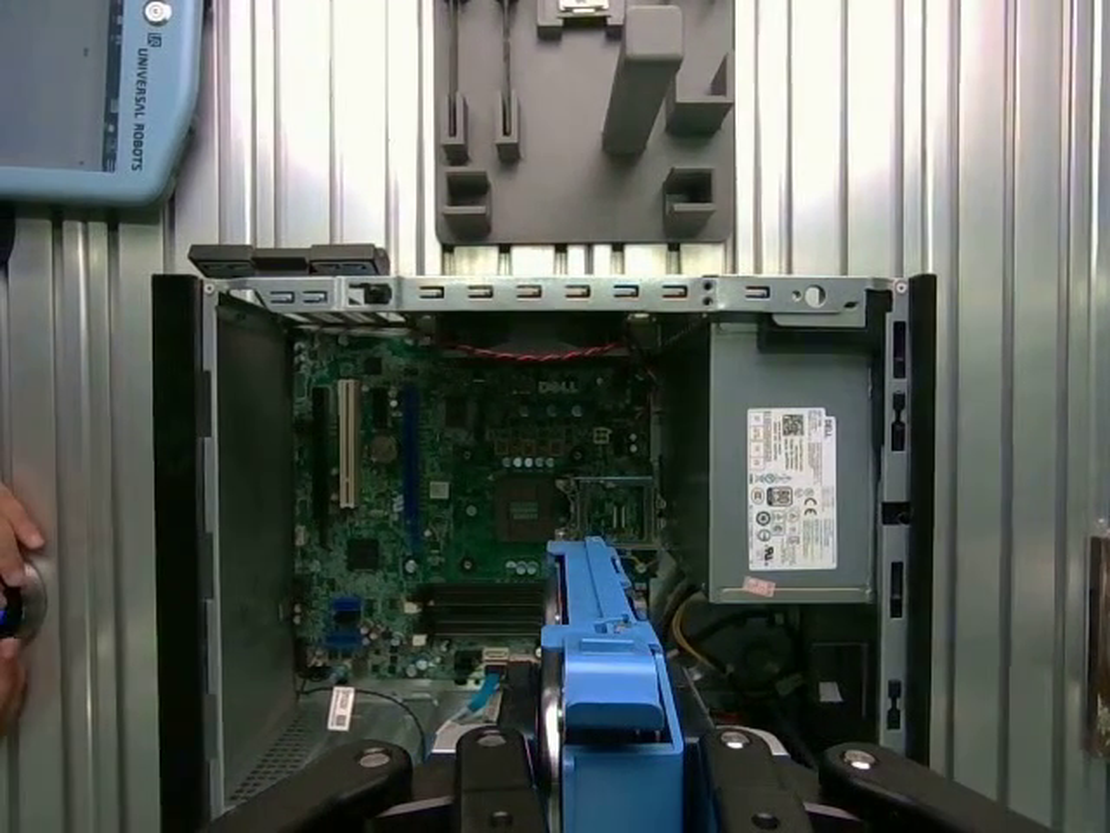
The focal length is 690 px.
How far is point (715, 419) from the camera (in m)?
0.327
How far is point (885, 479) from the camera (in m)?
0.318
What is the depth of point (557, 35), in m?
0.468
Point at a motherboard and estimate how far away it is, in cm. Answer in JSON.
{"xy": [444, 460], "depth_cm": 46.6}
